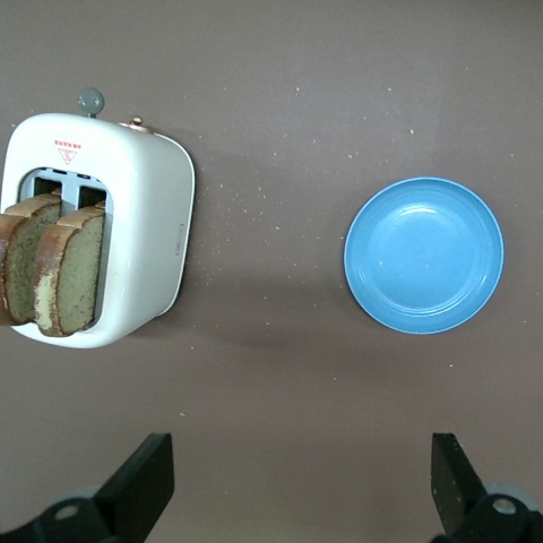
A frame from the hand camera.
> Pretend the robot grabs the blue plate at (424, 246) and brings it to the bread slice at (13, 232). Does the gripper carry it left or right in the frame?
Left
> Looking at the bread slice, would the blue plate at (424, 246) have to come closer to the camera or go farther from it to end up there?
Closer
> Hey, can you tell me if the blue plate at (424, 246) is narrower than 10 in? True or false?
True
